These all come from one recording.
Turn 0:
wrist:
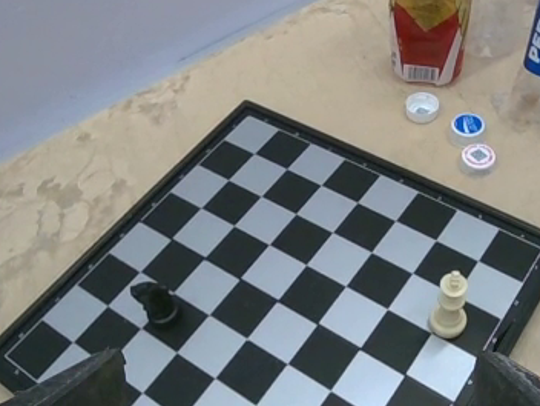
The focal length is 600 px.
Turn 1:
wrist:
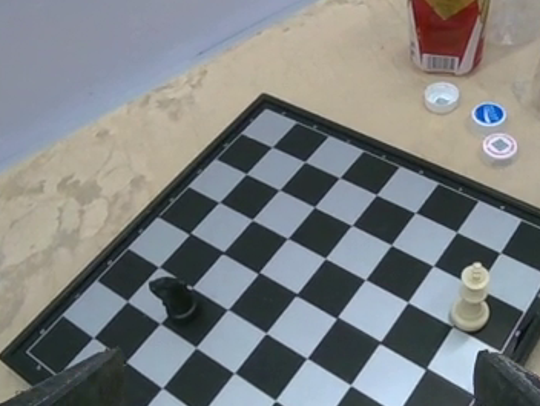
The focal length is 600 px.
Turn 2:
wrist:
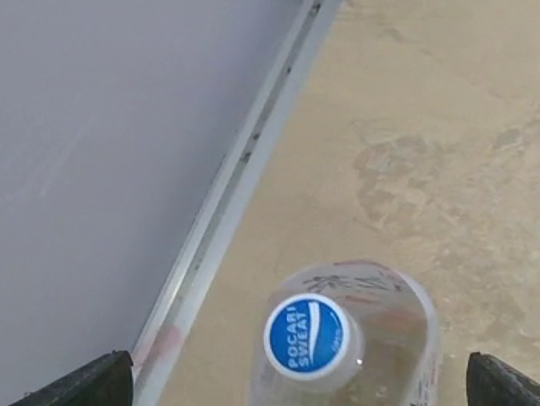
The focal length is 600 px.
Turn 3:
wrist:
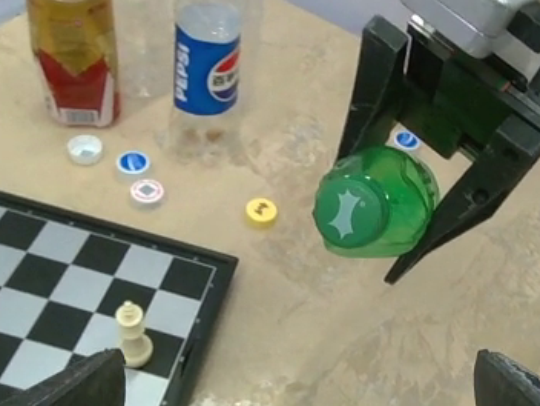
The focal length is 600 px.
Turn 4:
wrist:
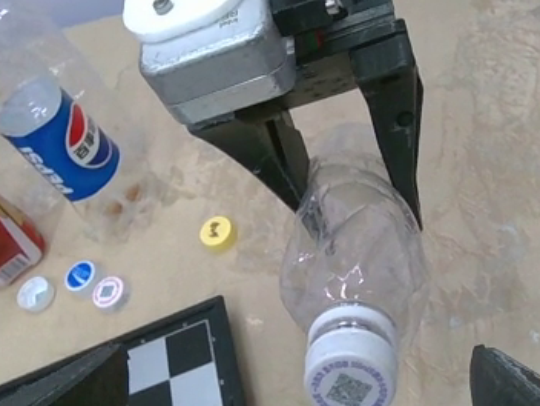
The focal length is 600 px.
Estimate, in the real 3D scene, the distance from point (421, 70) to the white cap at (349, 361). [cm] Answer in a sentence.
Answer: A string stretched from point (421, 70) to the white cap at (349, 361) would measure 42 cm.
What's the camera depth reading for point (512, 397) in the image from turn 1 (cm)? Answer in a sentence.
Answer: The depth at point (512, 397) in the image from turn 1 is 11 cm.
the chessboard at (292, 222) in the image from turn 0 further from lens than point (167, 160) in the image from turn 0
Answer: no
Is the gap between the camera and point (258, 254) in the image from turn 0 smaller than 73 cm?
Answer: yes
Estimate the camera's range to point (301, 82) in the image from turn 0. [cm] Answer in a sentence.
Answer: The range from the camera to point (301, 82) in the image from turn 0 is 62 cm.
